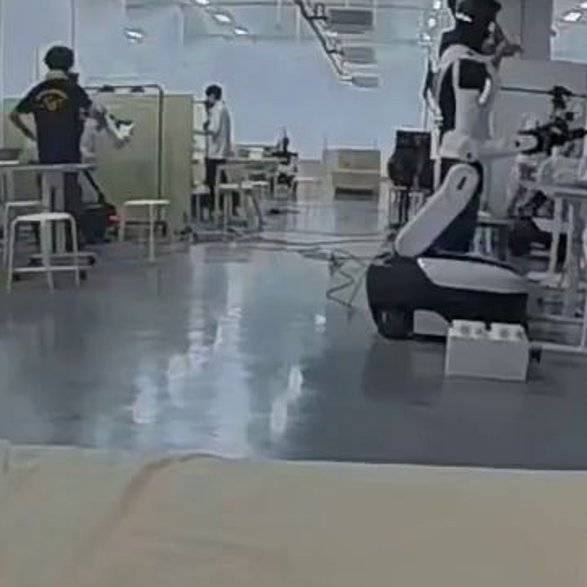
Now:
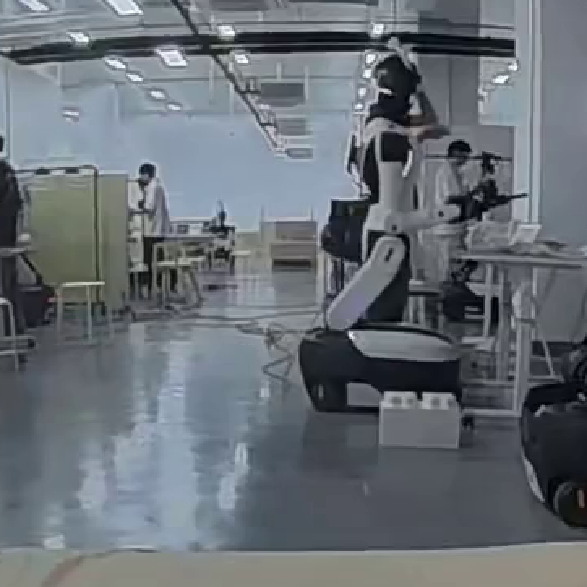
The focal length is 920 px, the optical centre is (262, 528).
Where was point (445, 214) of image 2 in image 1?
[520, 145]
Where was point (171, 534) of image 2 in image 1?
[232, 450]
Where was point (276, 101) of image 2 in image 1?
[344, 28]
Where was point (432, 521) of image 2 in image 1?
[498, 453]
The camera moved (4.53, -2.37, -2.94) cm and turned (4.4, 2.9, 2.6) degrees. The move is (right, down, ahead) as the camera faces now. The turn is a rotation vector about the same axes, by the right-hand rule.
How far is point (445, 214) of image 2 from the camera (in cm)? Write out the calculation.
Match in image 1: (520, 145)
Lens distortion: too large to triangulate
Depth by eye ≈ 376.6 cm
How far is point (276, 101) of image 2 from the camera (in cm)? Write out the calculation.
Match in image 1: (344, 28)
Lens distortion: too large to triangulate
Depth by eye ≈ 649.8 cm
